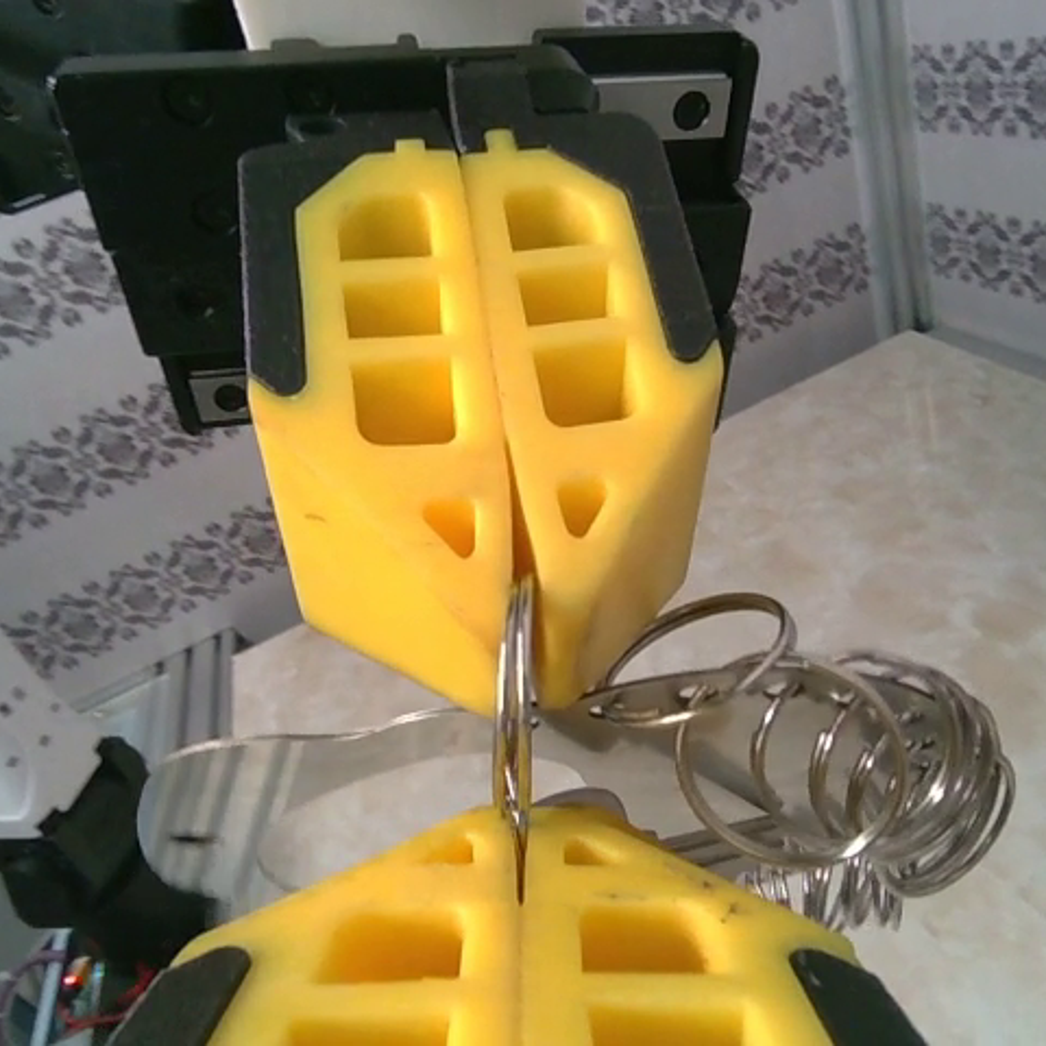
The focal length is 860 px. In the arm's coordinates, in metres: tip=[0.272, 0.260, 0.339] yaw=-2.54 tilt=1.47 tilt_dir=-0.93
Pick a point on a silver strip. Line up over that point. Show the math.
Silver strip: pixel (661, 99)
Where the gripper would land: (524, 856)
Offset right in the picture ≈ 0.043 m
Offset up in the picture ≈ 0.093 m
Picture right, in the arm's axes = (cos(yaw), sin(yaw)) = (cos(-2.54), sin(-2.54)) = (-0.824, -0.566)
Picture up, in the arm's axes = (-sin(yaw), cos(yaw)) = (0.566, -0.824)
Move = offset right * picture right + offset up * picture up = 0.043 * (-0.824, -0.566) + 0.093 * (0.566, -0.824) = (0.017, -0.101) m
Target = tip + move = (0.272, 0.260) + (0.017, -0.101) = (0.289, 0.159) m
Distance to move = sqrt(0.017^2 + (-0.101)^2) = 0.102 m
Lined up before the move (within 0.02 m)? 0.102 >= 0.02, so no
